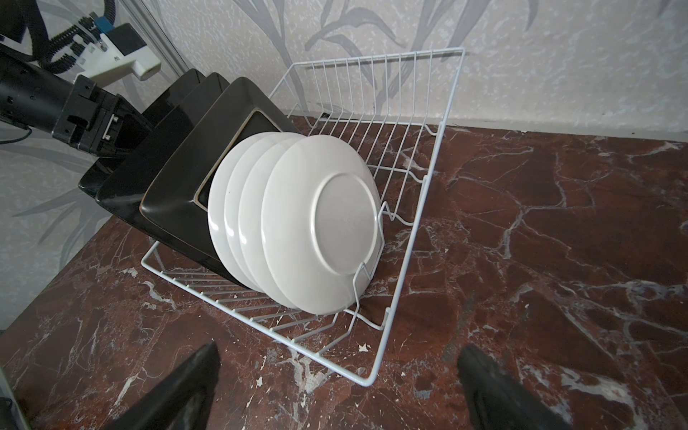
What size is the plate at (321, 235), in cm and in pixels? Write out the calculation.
Real span ≈ 19.0 cm
Edges: (316, 136), (326, 313)
Span in the image = √((326 − 316)² + (313 − 136)²) = 177 px
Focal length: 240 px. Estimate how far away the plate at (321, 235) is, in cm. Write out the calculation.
Depth = focal length × real span / span in the image = 240 × 19.0 / 177 = 25.8 cm
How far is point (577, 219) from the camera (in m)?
0.312
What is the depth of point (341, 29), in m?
0.457
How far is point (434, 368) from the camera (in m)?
0.273
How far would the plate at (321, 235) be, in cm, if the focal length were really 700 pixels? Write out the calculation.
Depth = focal length × real span / span in the image = 700 × 19.0 / 177 = 75.1 cm
